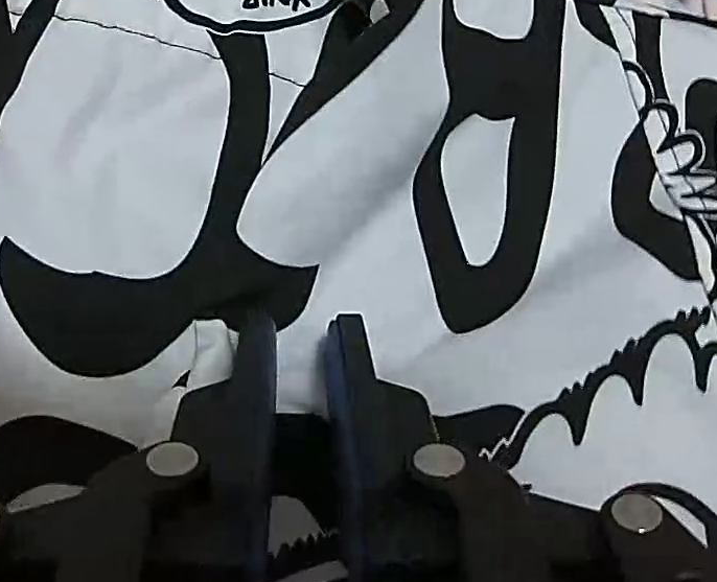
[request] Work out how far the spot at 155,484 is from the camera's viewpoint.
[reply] Roughly 7.4 cm
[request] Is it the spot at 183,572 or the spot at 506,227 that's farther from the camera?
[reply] The spot at 506,227
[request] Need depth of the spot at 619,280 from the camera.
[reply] Roughly 14.1 cm
